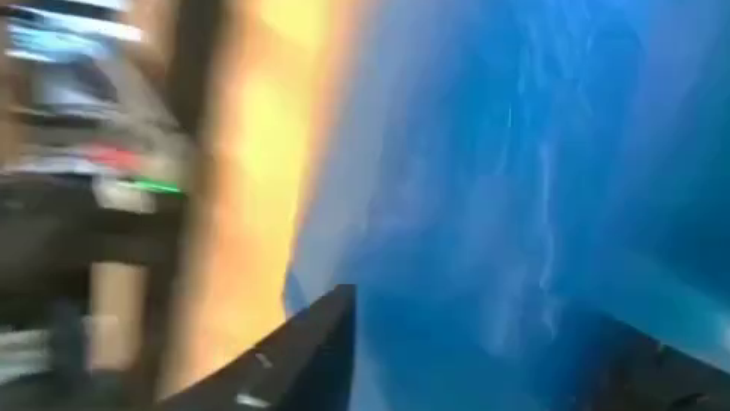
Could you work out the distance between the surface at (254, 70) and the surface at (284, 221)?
0.096 m
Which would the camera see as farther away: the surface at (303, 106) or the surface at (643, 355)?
the surface at (303, 106)
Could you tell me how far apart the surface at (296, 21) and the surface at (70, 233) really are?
0.209 m
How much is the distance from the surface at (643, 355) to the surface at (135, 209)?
0.373 m
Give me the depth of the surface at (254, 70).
0.316 m
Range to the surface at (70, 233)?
0.342 m
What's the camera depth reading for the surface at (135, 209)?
0.377 m
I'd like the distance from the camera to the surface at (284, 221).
0.309 m
